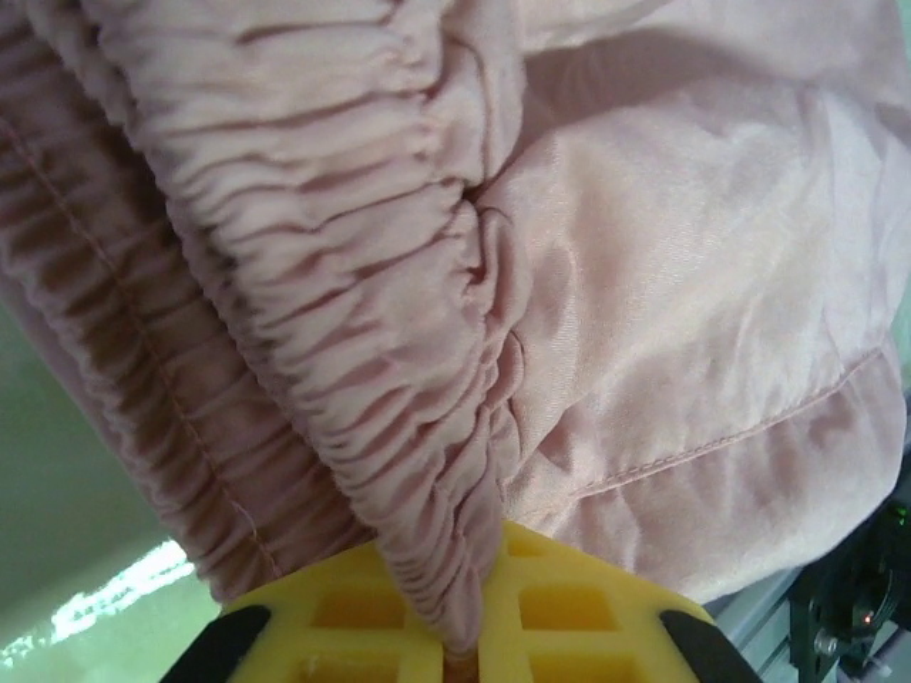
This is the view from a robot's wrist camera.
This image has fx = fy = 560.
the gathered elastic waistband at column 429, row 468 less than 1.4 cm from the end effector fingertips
no

